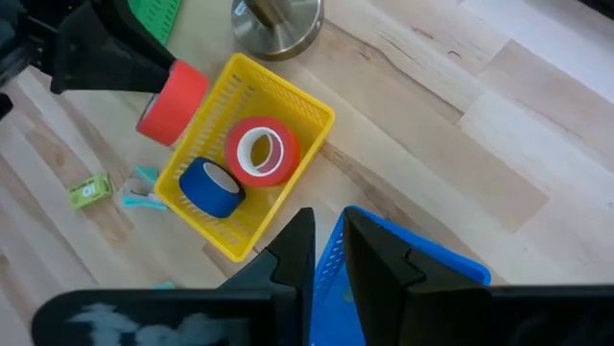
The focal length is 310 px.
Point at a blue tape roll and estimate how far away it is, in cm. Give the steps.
Location: (212, 188)
Opposite edges: (187, 169), (236, 208)
Apparent size = sqrt((236 - 187)^2 + (208 - 169)^2) = 63 px
Actual size: about 5.7 cm
Depth = focal length * actual size / apparent size = 310 * 5.7 / 63 = 28.0 cm
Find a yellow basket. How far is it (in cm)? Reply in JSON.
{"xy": [252, 92], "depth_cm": 31.9}
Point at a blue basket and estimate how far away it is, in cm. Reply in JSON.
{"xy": [336, 323], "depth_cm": 29.6}
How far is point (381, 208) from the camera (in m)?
0.29
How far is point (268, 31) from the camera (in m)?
0.32
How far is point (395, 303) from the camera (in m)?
0.06
